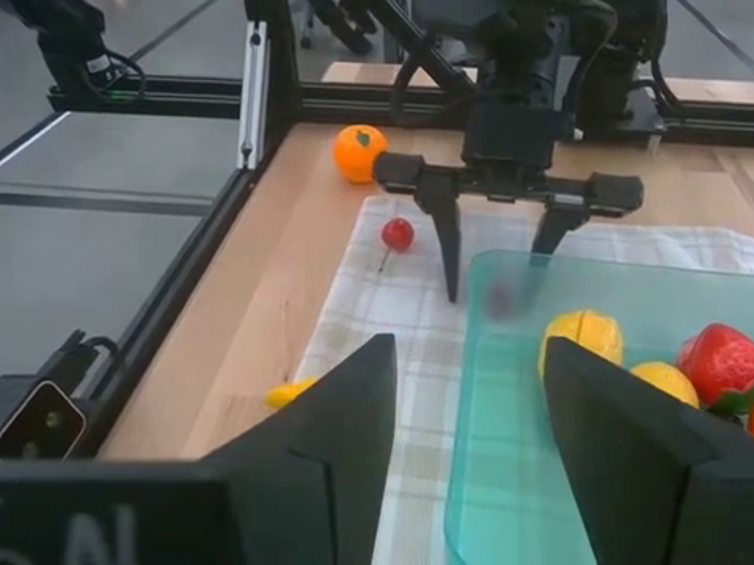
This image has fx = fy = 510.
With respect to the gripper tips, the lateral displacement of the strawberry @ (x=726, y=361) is 15.3 cm right.
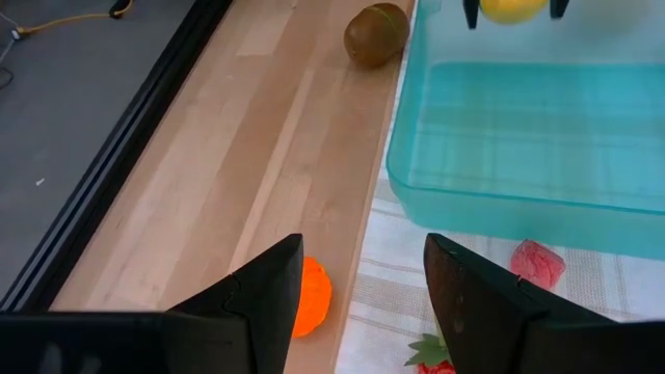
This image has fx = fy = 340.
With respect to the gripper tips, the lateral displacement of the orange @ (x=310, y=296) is 2.6 cm left.
